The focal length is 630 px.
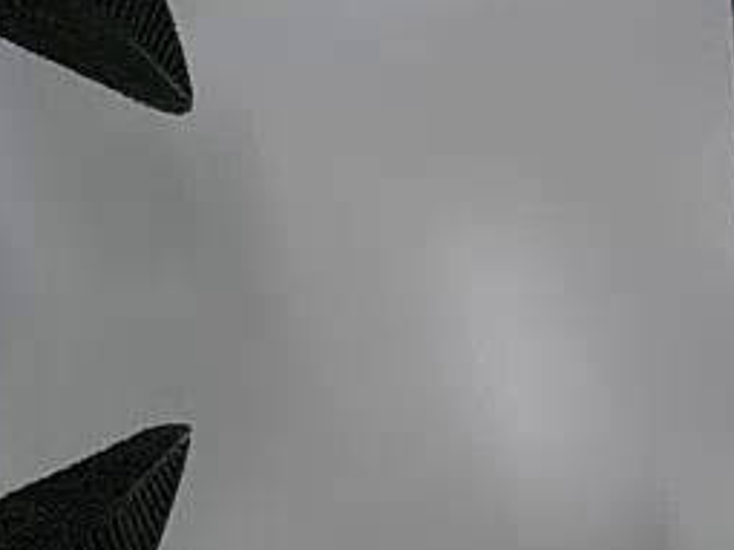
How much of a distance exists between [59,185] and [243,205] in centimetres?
6.6

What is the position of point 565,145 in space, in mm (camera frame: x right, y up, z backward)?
(116, 75, -351)

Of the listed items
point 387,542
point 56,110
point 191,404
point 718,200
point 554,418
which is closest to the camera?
point 56,110

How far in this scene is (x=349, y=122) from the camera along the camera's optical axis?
11.11 inches

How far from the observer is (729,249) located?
0.45m

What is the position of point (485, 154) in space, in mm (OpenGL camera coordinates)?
(62, 64, -323)

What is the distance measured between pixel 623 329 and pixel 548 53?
0.18m

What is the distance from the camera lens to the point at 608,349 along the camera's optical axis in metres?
0.39

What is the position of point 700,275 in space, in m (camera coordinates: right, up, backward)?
(0.247, 0.000, -0.436)

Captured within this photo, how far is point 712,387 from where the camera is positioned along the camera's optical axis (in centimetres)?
46.2

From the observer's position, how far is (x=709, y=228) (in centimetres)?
43.4

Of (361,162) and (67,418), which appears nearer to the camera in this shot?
(67,418)

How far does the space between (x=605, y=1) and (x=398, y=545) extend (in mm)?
329

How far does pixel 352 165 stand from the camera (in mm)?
286

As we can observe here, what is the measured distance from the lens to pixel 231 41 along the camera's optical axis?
253 mm

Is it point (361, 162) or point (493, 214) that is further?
point (493, 214)

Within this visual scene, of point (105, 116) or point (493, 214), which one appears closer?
point (105, 116)

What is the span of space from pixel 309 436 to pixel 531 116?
8.02 inches

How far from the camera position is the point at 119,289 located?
0.805 ft

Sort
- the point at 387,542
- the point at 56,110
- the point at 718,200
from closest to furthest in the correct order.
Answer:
the point at 56,110 → the point at 387,542 → the point at 718,200

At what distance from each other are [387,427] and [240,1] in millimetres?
204

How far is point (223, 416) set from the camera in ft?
0.89
